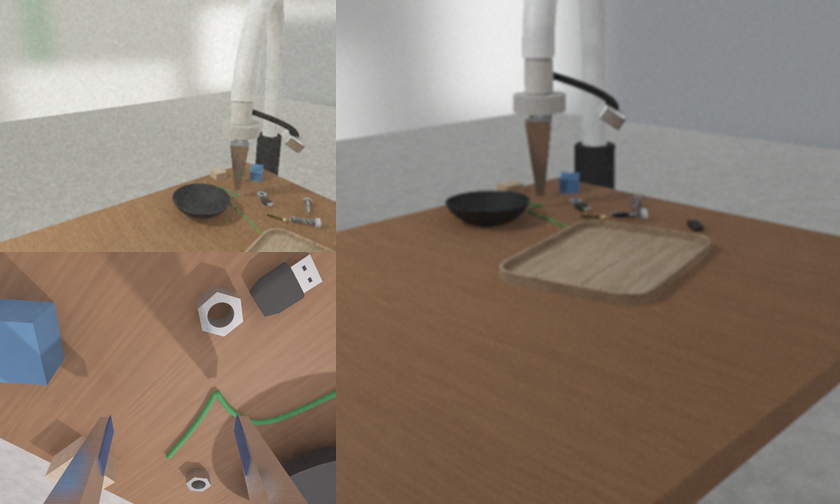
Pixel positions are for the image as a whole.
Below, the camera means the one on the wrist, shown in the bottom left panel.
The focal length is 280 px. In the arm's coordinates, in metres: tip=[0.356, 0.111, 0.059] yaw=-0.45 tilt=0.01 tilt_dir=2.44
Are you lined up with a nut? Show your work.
Nut: pixel (225, 321)
Going straight down, the gripper lands at: (173, 398)
Gap right in the picture ≈ 0.026 m
Gap up in the picture ≈ 0.052 m
Picture right, in the arm's axes = (cos(yaw), sin(yaw)) = (cos(-0.45), sin(-0.45)) = (0.900, -0.435)
Picture up, in the arm's axes = (-sin(yaw), cos(yaw)) = (0.435, 0.900)
Move = gap right * picture right + gap up * picture up = 0.026 * (0.900, -0.435) + 0.052 * (0.435, 0.900) = (0.046, 0.035) m
New position = tip + move = (0.356, 0.111) + (0.046, 0.035) = (0.402, 0.146) m
Length of the move = sqrt(0.046^2 + 0.035^2) = 0.058 m
Lined up (within 0.02 m)? 0.058 >= 0.02, so no
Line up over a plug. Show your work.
Plug: pixel (285, 285)
Going straight down, the gripper lands at: (173, 398)
Gap right in the picture ≈ 0.049 m
Gap up in the picture ≈ 0.070 m
Picture right, in the arm's axes = (cos(yaw), sin(yaw)) = (cos(-0.45), sin(-0.45)) = (0.900, -0.435)
Picture up, in the arm's axes = (-sin(yaw), cos(yaw)) = (0.435, 0.900)
Move = gap right * picture right + gap up * picture up = 0.049 * (0.900, -0.435) + 0.070 * (0.435, 0.900) = (0.075, 0.042) m
New position = tip + move = (0.356, 0.111) + (0.075, 0.042) = (0.431, 0.153) m
Length of the move = sqrt(0.075^2 + 0.042^2) = 0.086 m
Lined up before moving (within 0.02 m)? 0.086 >= 0.02, so no
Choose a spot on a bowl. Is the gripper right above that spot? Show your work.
Bowl: pixel (317, 480)
Going straight down, the gripper lands at: (173, 398)
Gap right in the picture ≈ 0.105 m
Gap up in the picture ≈ -0.073 m
Picture right, in the arm's axes = (cos(yaw), sin(yaw)) = (cos(-0.45), sin(-0.45)) = (0.900, -0.435)
Picture up, in the arm's axes = (-sin(yaw), cos(yaw)) = (0.435, 0.900)
Move = gap right * picture right + gap up * picture up = 0.105 * (0.900, -0.435) + (-0.073) * (0.435, 0.900) = (0.063, -0.111) m
New position = tip + move = (0.356, 0.111) + (0.063, -0.111) = (0.419, 0.000) m
Length of the move = sqrt(0.063^2 + (-0.111)^2) = 0.128 m
Lined up (within 0.02 m)? 0.128 >= 0.02, so no
